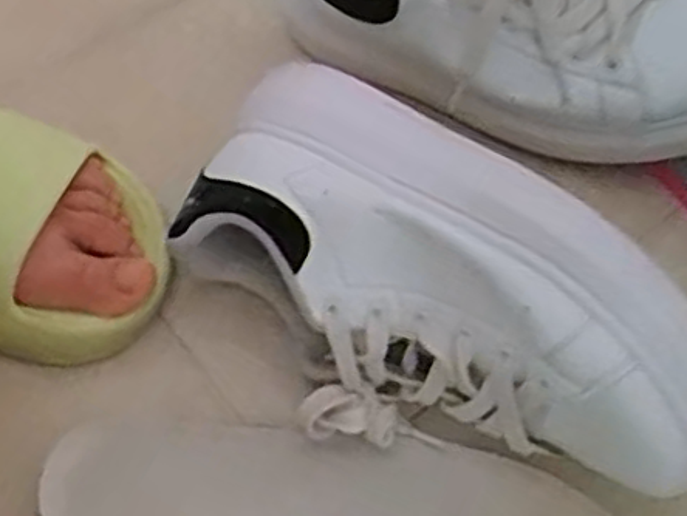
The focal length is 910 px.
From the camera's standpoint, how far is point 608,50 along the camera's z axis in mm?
467

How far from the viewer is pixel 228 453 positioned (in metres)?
0.411

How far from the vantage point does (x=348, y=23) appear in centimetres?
48.4

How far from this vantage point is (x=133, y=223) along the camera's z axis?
444 mm

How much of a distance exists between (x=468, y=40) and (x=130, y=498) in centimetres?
27.4

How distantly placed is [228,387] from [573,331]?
6.35 inches

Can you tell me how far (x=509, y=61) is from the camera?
0.472 metres

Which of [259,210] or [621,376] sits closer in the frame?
[621,376]

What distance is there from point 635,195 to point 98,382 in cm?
30.1

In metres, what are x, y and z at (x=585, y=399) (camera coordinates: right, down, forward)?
(0.094, 0.055, 0.369)

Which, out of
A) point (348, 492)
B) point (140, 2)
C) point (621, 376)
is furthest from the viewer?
point (140, 2)

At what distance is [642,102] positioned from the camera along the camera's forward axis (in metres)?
0.472

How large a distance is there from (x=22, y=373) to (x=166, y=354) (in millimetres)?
68

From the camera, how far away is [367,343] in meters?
0.400

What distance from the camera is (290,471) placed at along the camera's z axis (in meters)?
0.407

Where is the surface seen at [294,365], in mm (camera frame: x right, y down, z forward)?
(-23, 51, 434)

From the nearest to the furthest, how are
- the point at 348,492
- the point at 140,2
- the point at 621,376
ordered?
the point at 621,376, the point at 348,492, the point at 140,2

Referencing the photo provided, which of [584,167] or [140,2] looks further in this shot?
[140,2]

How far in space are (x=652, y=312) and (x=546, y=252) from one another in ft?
0.146

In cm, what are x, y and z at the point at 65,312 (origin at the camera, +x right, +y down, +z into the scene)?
(-12.9, 2.6, 42.0)

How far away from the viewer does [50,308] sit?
0.421m

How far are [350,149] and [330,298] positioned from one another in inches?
2.69
